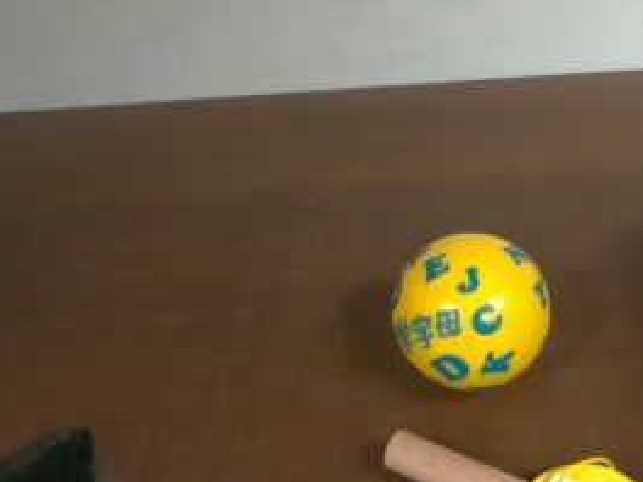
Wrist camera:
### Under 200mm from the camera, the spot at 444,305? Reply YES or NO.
NO

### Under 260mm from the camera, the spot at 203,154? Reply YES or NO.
NO

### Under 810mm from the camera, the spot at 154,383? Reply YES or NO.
YES

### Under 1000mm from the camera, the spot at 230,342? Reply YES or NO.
YES

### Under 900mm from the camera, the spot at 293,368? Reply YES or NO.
YES

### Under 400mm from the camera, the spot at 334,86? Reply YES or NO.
NO

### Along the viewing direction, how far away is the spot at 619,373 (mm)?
approx. 328mm

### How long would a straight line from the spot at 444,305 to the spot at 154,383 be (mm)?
approx. 140mm

